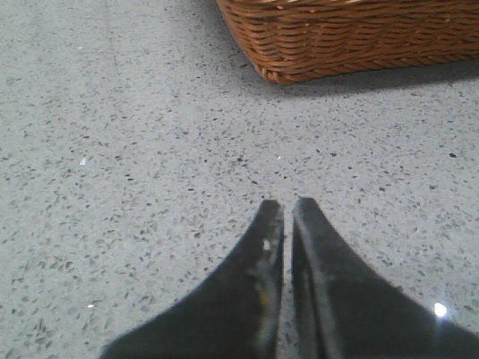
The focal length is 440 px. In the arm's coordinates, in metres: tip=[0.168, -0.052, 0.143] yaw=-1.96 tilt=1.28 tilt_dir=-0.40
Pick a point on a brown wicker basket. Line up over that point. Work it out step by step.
Brown wicker basket: pixel (317, 3)
Where the gripper would land: (273, 329)
Offset right in the picture ≈ 0.012 m
Offset up in the picture ≈ 0.124 m
Picture right, in the arm's axes = (cos(yaw), sin(yaw)) = (cos(-1.96), sin(-1.96)) = (-0.379, -0.925)
Picture up, in the arm's axes = (-sin(yaw), cos(yaw)) = (0.925, -0.379)
Move = offset right * picture right + offset up * picture up = 0.012 * (-0.379, -0.925) + 0.124 * (0.925, -0.379) = (0.110, -0.058) m
Goal = tip + move = (0.168, -0.052) + (0.110, -0.058) = (0.278, -0.110) m
Length of the move = sqrt(0.110^2 + (-0.058)^2) = 0.124 m
Already lined up (within 0.02 m)? 0.124 >= 0.02, so no
